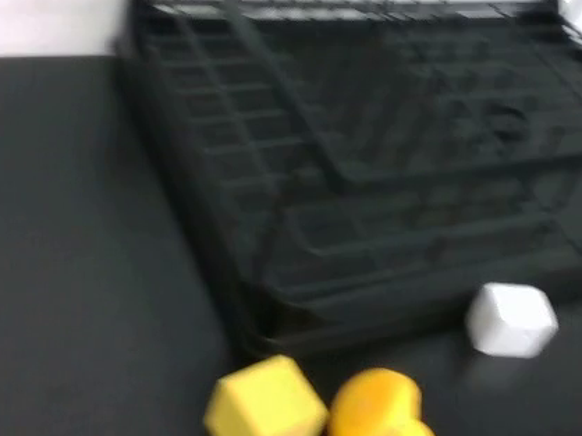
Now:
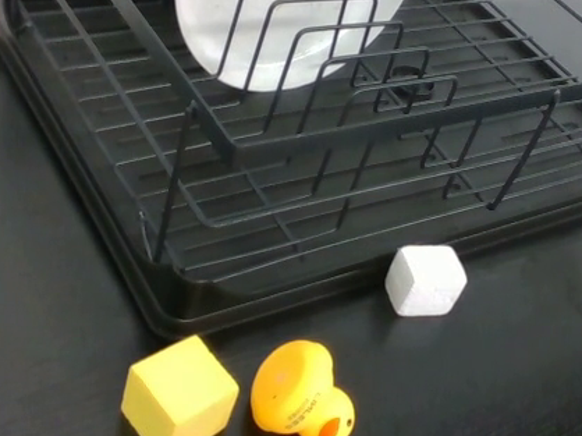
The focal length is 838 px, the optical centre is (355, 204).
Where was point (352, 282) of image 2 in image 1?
[438, 316]
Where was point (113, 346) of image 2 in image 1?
[202, 359]
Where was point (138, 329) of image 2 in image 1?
[227, 345]
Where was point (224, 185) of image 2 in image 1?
[320, 212]
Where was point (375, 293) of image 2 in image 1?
[459, 329]
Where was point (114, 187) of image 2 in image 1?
[218, 206]
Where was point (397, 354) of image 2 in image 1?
[477, 393]
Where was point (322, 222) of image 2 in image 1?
[411, 255]
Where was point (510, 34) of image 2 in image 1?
out of view
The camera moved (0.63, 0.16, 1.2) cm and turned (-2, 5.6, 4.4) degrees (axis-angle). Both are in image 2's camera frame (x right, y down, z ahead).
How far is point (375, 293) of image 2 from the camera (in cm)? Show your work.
Match in image 1: (459, 329)
Lens distortion: small
Corrected for the turn = (459, 329) rotated by (2, -5.6, -4.4) degrees = (384, 293)
Parallax in x = 384 - 375 = 9 px, too small to triangulate
Depth ≈ 50.9 cm
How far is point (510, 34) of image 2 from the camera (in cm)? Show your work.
Match in image 1: out of view, so can't triangulate
Depth ≈ 82.5 cm
